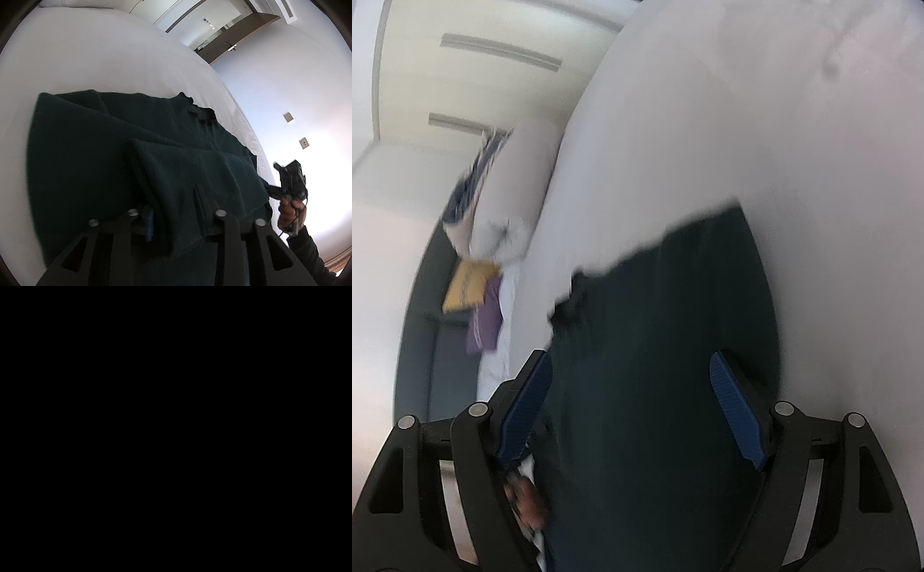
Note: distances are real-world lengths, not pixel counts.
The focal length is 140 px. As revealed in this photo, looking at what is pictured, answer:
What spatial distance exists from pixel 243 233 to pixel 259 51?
83.56 inches

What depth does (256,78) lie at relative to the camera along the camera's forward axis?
1.26 m

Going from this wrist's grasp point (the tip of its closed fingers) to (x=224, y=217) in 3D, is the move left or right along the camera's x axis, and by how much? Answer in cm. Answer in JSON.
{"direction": "right", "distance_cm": 3.1}

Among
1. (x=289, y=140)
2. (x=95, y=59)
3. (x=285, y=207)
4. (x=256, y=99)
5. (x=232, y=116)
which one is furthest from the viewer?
(x=256, y=99)

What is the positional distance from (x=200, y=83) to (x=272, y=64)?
152.5cm

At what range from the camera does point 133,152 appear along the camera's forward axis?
4.56 inches

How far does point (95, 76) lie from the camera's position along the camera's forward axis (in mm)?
138

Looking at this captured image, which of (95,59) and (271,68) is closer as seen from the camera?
(95,59)

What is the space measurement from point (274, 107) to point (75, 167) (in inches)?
61.83

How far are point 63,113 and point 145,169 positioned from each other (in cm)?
9.2

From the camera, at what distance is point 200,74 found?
0.51 m

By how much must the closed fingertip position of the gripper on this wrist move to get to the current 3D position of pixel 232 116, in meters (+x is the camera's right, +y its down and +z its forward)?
(0.222, -0.169, 0.356)

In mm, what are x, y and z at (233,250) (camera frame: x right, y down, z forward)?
(28, 48, 48)

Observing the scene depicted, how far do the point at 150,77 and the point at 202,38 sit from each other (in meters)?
3.64

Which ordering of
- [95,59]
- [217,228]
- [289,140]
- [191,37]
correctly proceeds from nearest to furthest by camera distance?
[217,228]
[95,59]
[289,140]
[191,37]

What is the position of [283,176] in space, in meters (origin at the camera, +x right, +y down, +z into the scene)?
(0.299, 0.069, 0.282)

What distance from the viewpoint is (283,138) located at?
3.291ft

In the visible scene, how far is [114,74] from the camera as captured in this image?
0.541 feet

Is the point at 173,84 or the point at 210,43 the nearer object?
the point at 173,84

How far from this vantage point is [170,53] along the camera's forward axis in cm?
43.2

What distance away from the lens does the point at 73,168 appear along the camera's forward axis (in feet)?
0.28

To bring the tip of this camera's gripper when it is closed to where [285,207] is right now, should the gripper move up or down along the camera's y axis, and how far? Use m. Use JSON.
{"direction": "down", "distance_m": 0.110}

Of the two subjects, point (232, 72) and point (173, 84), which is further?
point (232, 72)

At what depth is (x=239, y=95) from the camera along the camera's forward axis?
1425 millimetres

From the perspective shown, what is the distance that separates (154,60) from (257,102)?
1389mm

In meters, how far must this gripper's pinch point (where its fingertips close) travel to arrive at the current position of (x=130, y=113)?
0.10

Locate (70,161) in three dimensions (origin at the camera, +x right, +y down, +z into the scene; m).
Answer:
(-0.086, 0.008, 0.084)
